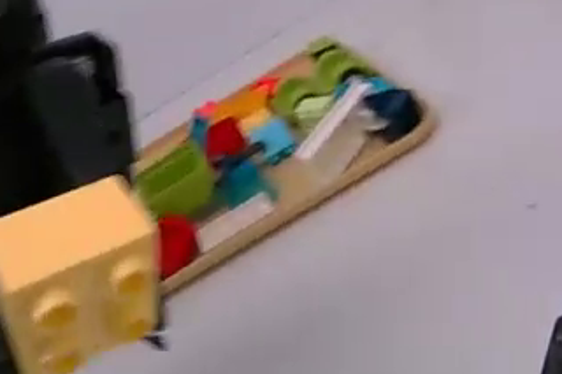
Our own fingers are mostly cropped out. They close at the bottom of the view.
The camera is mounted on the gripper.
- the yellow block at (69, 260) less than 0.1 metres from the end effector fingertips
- yes
